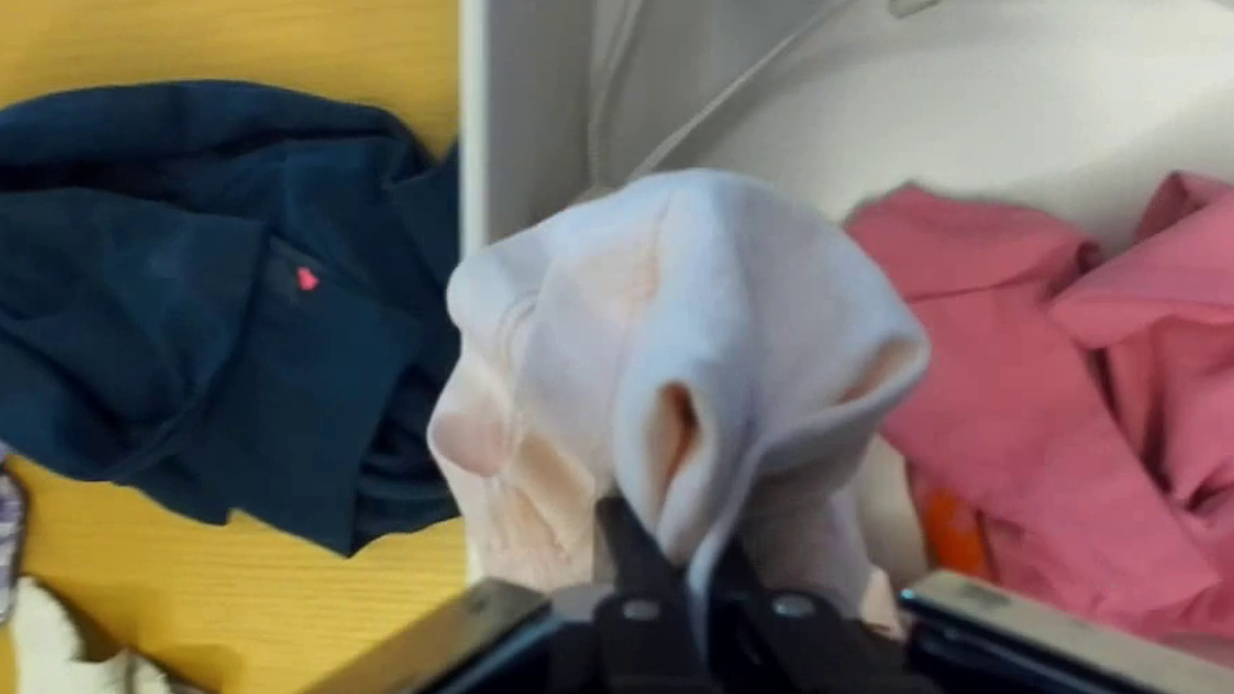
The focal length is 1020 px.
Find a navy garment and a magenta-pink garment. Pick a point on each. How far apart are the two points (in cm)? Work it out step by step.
Navy garment: pixel (150, 267), depth ≈ 37.0 cm
Magenta-pink garment: pixel (1128, 401), depth ≈ 34.1 cm
Offset in the image plane ≈ 34.2 cm
Depth offset = 37.0 − 34.1 = 2.9 cm
Straight-line distance = √(offset in the image plane² + depth offset²) = √(34.2² + 2.9²) = 34.3 cm
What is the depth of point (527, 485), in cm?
17.6
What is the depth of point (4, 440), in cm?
37.7
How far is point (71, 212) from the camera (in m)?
0.37
